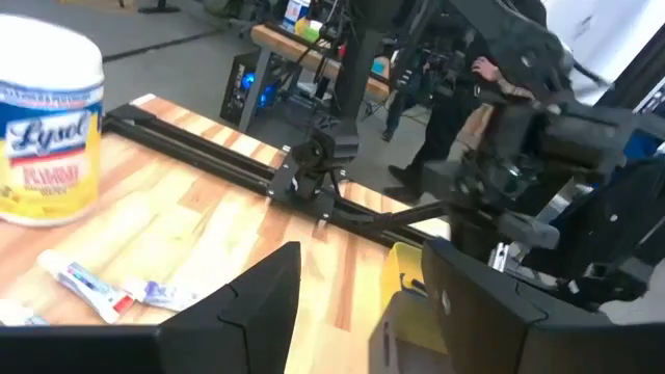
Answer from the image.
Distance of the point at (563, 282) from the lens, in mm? The camera is 719 mm from the point at (563, 282).
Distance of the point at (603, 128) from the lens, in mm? The camera is 311 mm from the point at (603, 128).
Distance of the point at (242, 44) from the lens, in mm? The camera is 4503 mm from the point at (242, 44).
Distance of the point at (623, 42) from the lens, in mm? The camera is 3311 mm from the point at (623, 42).
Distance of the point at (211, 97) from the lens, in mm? The camera is 2890 mm from the point at (211, 97).
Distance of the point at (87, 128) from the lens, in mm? The camera is 372 mm from the point at (87, 128).
